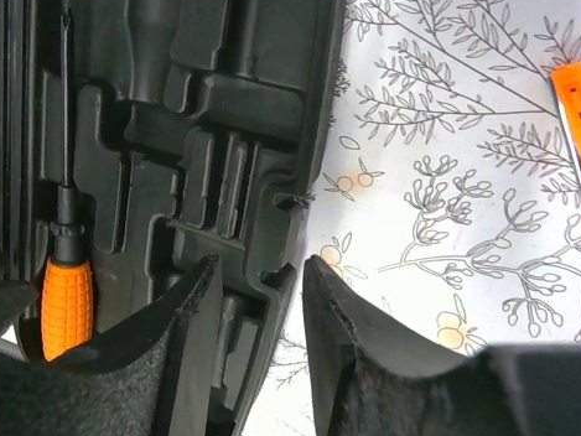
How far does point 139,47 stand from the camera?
0.207 metres

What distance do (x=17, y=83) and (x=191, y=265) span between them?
0.391ft

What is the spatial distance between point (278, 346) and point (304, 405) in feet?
0.113

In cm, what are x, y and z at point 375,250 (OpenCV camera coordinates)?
(3.7, 1.4, 21.3)

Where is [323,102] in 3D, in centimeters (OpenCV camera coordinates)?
(1.2, -4.3, 18.0)

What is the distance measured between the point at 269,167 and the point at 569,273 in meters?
0.121

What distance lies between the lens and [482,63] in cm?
18.0

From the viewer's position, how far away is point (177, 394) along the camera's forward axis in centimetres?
7.5

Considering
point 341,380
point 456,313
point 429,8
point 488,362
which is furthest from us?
point 456,313

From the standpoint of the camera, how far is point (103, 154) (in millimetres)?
219

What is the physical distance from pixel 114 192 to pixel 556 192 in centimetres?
18.4

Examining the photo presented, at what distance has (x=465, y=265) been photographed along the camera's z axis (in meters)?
0.202

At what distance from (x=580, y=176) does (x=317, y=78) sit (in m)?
0.101

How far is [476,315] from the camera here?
205mm

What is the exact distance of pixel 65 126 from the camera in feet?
0.722

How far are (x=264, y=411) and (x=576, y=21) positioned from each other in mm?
222

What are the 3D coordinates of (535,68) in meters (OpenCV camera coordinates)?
(0.087, -0.053, 0.174)

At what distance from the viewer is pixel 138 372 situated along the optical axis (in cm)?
6.1

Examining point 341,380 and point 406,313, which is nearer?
point 341,380

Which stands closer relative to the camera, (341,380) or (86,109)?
(341,380)

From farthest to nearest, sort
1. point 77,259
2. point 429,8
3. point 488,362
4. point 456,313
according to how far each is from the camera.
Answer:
point 77,259 > point 456,313 > point 429,8 > point 488,362

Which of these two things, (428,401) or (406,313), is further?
(406,313)

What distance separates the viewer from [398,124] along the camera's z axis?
0.641 ft
